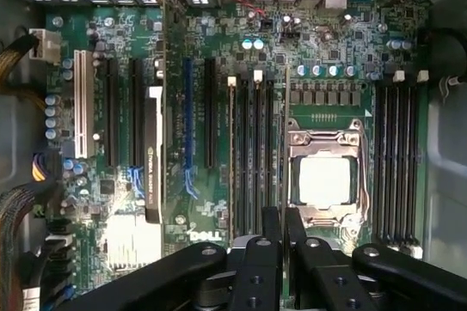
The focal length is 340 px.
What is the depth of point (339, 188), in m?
0.28
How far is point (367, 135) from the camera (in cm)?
29.0
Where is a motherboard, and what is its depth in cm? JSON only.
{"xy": [193, 118], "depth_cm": 28.4}
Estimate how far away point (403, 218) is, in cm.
29.3
